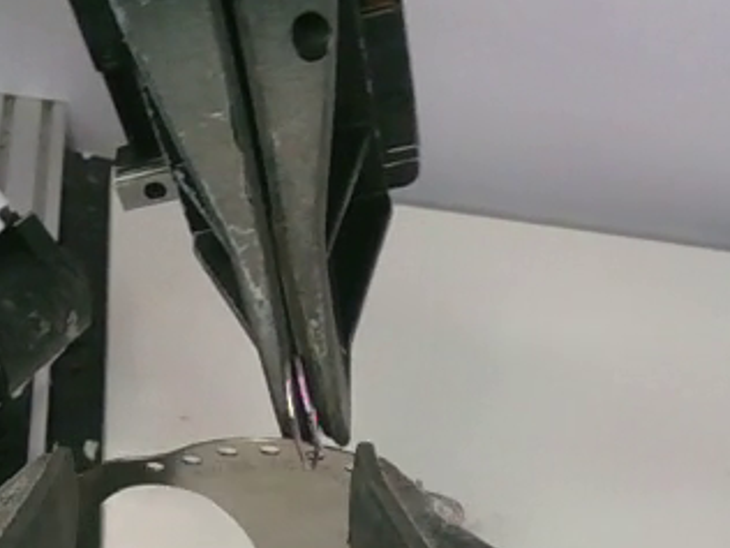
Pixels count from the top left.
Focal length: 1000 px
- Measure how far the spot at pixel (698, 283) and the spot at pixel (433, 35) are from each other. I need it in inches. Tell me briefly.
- ~12.3 inches
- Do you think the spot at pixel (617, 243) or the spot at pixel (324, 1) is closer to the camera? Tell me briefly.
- Should be the spot at pixel (324, 1).
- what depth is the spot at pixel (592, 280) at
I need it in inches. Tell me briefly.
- 33.5 inches.
